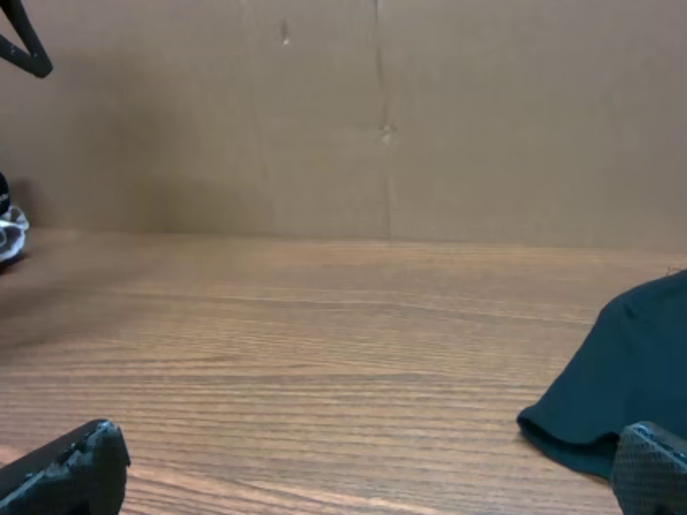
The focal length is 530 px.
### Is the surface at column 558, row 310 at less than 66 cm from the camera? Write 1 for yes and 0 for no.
1

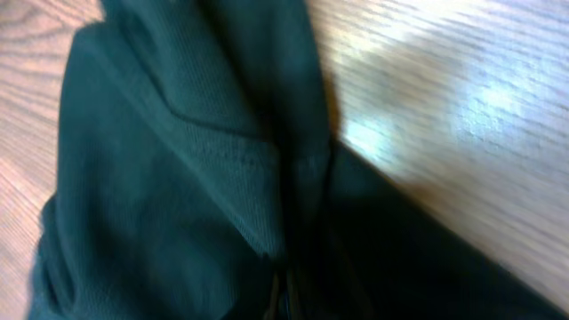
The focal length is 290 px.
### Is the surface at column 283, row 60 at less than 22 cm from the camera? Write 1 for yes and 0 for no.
1

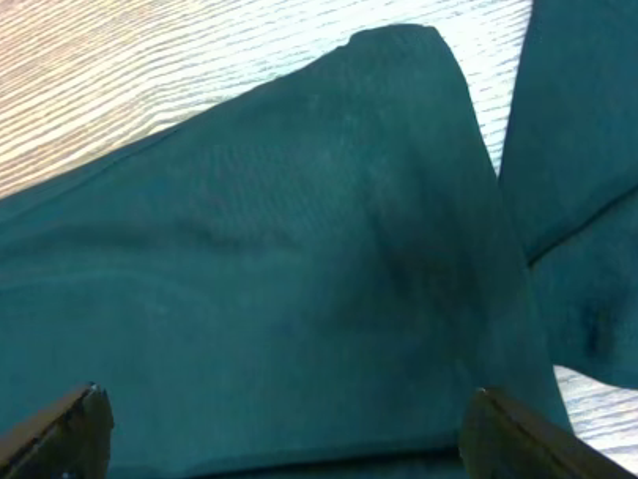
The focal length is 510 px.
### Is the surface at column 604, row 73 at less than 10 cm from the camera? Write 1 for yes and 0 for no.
0

